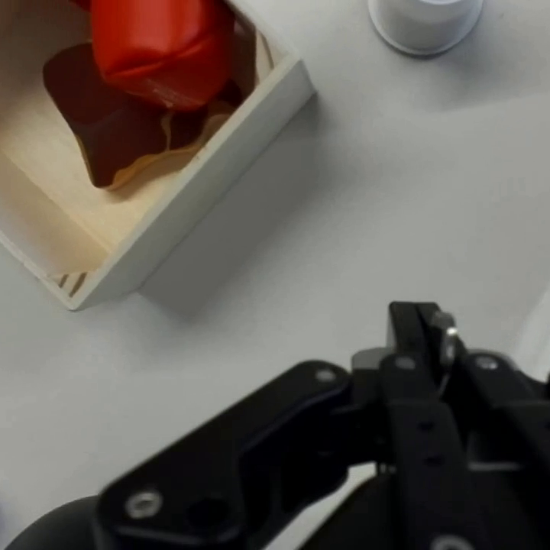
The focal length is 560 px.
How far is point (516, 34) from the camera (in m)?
0.25
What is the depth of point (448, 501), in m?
0.08
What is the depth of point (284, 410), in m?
0.11
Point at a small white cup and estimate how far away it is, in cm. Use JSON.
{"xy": [422, 25], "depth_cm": 22.4}
